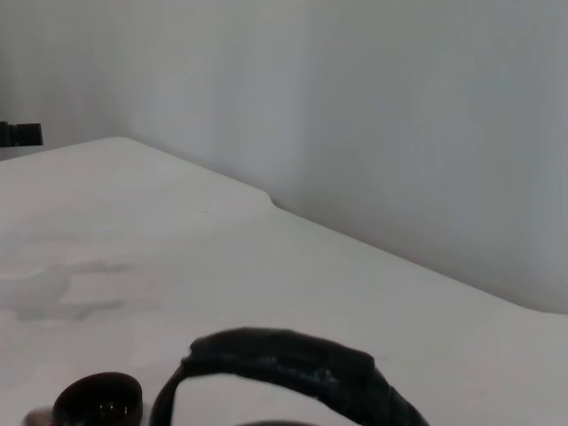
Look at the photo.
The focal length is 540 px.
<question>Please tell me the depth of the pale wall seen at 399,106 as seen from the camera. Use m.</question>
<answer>I'd estimate 0.538 meters.</answer>
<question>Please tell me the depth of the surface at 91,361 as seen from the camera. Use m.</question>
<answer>Estimated at 0.402 meters.</answer>
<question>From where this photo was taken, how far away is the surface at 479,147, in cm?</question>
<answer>Roughly 48.9 centimeters.</answer>
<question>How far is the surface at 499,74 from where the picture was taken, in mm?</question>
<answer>The camera is 453 millimeters from the surface at 499,74.</answer>
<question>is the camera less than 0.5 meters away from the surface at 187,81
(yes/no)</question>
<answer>no</answer>
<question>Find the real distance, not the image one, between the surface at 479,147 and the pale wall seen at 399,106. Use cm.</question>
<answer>It's about 9.2 centimeters.</answer>
